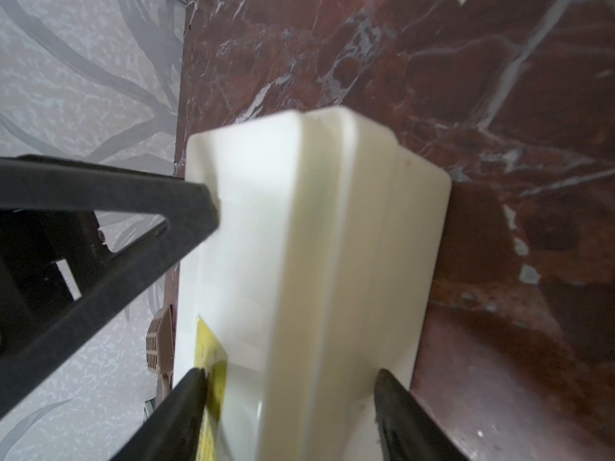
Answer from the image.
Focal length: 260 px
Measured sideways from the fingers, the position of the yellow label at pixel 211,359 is 3 centimetres left.
